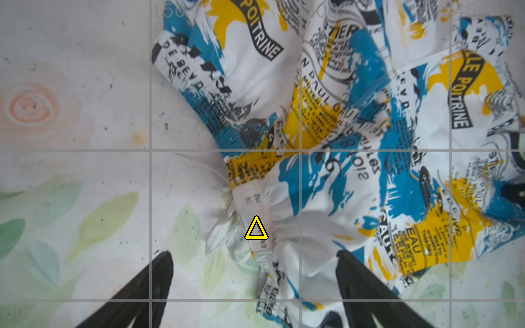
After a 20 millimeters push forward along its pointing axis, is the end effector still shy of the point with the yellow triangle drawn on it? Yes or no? Yes.
